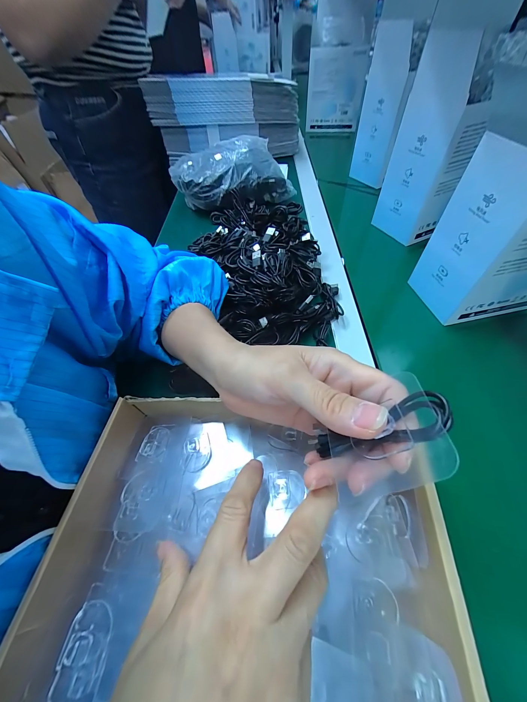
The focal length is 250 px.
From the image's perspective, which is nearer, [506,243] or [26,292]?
[26,292]

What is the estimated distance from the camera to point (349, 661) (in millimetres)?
145

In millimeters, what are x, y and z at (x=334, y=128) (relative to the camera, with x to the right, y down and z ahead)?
(244, -768, 876)

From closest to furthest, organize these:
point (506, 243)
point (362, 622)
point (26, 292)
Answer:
1. point (26, 292)
2. point (362, 622)
3. point (506, 243)

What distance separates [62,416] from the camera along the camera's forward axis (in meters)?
0.18

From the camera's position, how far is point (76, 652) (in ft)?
0.46

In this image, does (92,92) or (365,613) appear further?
(92,92)

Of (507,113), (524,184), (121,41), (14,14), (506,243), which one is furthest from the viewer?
(121,41)

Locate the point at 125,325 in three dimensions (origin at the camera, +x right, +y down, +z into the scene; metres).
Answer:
(-0.141, -0.026, 0.261)

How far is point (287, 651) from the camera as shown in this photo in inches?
4.13

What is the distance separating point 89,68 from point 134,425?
845mm

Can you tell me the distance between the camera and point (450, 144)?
346 mm

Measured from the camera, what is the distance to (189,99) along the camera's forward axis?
596mm

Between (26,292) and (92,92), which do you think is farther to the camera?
(92,92)

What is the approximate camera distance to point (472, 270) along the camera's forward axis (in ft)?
0.95

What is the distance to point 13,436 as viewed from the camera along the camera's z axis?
138 millimetres

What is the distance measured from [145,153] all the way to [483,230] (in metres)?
0.83

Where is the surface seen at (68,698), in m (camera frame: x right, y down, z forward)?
(-0.106, 0.190, 0.138)

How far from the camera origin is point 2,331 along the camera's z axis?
0.14 meters

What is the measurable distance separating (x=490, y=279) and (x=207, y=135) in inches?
28.93

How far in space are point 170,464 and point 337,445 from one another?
141 millimetres

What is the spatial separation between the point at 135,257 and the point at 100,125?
0.69 m

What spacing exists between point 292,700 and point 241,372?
13.9 cm
